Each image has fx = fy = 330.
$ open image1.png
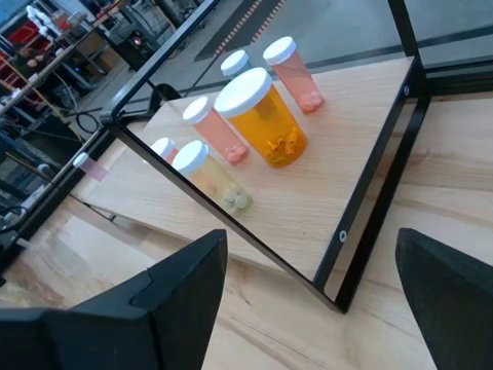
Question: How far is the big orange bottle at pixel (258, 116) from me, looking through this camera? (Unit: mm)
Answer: 229

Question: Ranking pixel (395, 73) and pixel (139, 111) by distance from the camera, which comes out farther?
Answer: pixel (139, 111)

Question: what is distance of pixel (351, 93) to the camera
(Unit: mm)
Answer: 267

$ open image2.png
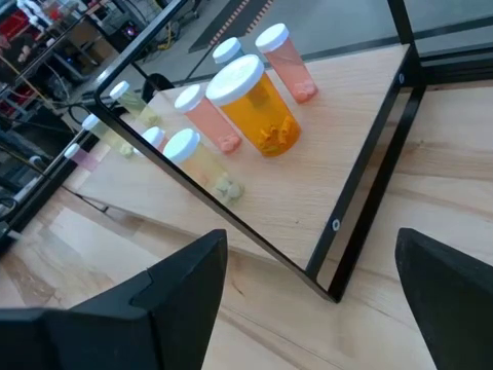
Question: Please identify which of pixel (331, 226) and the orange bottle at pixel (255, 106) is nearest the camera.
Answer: pixel (331, 226)

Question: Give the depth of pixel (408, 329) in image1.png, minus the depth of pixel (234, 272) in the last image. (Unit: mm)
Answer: -103

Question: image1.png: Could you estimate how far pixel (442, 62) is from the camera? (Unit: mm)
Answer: 269

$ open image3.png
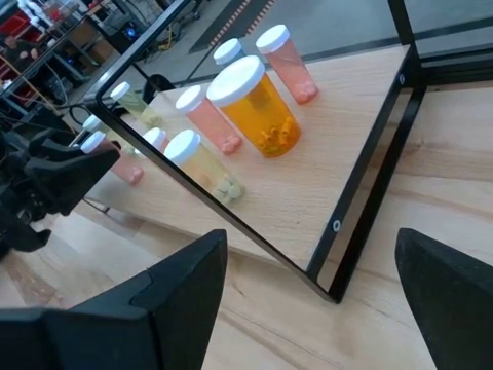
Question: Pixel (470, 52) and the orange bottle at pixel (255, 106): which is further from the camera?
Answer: pixel (470, 52)

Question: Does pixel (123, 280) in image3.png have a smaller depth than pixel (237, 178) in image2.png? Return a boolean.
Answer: false

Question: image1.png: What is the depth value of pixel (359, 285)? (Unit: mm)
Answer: 217

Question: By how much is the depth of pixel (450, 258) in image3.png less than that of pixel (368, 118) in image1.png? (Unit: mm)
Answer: 158

